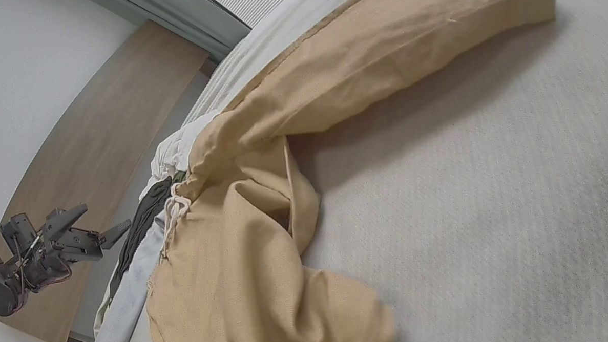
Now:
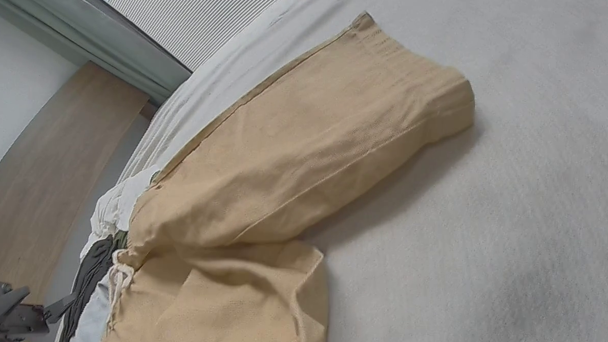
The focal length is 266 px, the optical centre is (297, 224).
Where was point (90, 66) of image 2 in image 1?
[149, 25]
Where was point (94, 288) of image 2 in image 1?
[151, 224]
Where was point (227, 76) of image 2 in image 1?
[290, 21]
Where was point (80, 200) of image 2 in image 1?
[141, 151]
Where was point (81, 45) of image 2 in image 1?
[140, 5]
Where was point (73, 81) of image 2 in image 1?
[133, 39]
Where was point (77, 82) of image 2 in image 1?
[137, 39]
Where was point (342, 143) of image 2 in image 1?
[422, 20]
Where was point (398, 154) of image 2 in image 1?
[482, 32]
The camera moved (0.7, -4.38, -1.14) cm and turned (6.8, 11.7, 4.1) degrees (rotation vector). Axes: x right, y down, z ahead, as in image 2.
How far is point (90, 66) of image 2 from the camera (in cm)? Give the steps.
Match in image 1: (149, 25)
Lens distortion: too large to triangulate
Estimated depth: about 99.4 cm
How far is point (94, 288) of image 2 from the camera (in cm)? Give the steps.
Match in image 1: (151, 224)
Lens distortion: too large to triangulate
Estimated depth: about 42.6 cm
